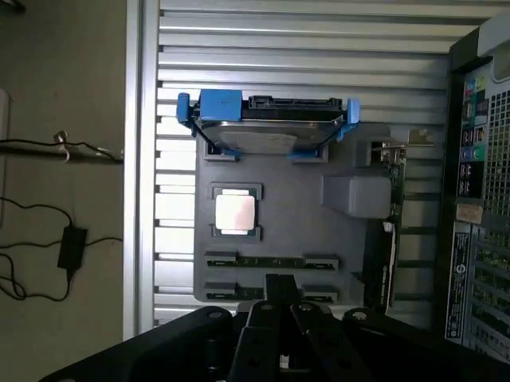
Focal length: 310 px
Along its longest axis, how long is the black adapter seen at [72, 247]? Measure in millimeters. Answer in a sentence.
I'd guess 181 millimeters.
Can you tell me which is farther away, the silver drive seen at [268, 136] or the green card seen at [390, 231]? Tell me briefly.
Probably the green card.
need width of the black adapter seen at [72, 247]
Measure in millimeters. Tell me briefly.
Approximately 92 millimeters.
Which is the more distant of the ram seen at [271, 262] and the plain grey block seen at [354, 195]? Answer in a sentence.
My answer is the ram.
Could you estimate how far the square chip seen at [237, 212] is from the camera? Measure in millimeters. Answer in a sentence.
It's about 340 millimeters away.
